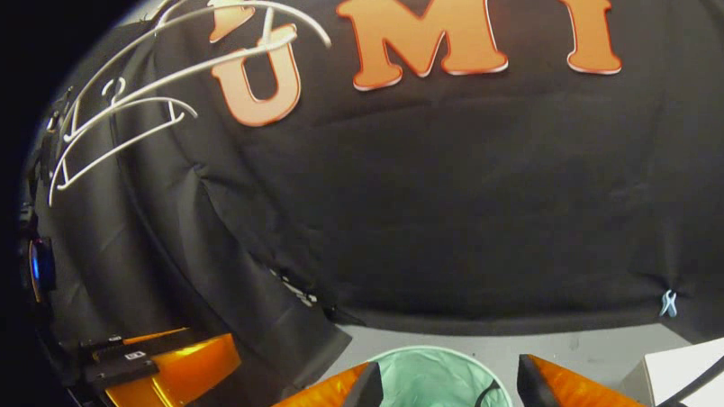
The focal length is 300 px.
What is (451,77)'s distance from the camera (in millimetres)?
604

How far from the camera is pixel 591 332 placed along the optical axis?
886 millimetres

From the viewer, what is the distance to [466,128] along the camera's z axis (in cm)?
65.9

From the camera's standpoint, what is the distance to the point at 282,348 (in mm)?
1057

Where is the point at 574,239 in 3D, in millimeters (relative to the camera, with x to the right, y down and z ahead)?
(668, 114, 727)

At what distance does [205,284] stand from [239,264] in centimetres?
17.5

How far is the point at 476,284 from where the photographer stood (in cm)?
93.8

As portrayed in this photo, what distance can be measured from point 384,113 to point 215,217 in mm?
764

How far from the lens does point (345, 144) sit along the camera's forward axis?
2.513 feet

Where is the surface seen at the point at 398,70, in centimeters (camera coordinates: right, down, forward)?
(6.4, -36.4, 62.7)

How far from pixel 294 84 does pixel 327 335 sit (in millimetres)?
1138

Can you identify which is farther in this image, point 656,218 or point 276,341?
point 276,341

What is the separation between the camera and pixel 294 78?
2.276 ft

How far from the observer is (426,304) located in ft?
3.446

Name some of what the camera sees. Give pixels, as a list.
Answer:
- hangers [132, 107]
- white box [718, 382]
- black cord [484, 404]
- hamper [425, 368]

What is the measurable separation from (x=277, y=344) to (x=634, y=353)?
159.9cm

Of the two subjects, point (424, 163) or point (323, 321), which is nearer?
point (424, 163)

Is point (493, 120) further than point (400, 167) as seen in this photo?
No
